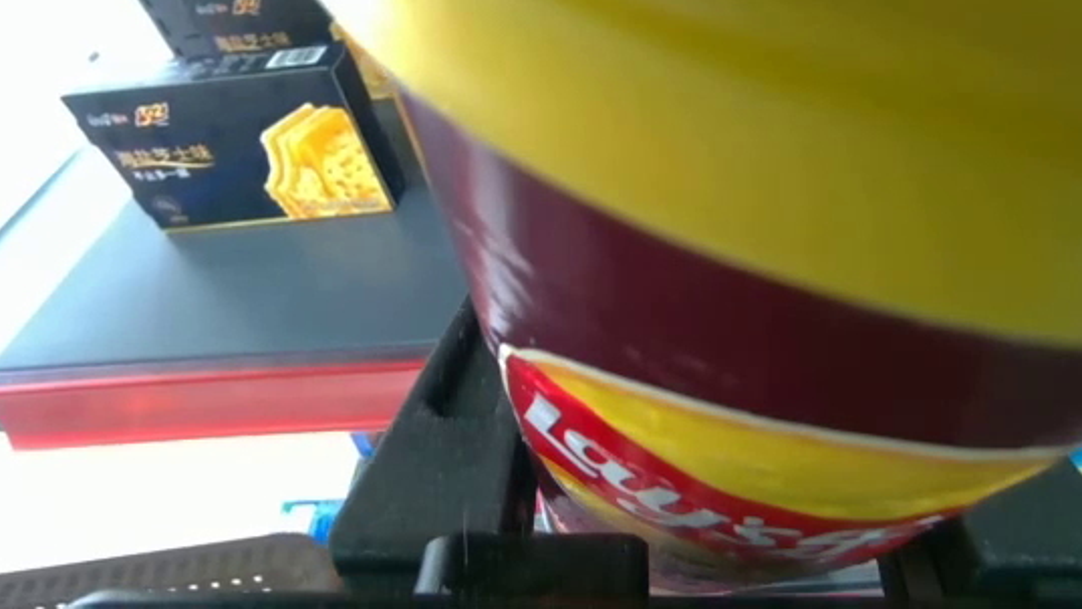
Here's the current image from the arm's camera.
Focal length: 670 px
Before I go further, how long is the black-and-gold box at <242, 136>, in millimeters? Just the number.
156
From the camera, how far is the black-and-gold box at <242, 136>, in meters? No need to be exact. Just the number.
0.38
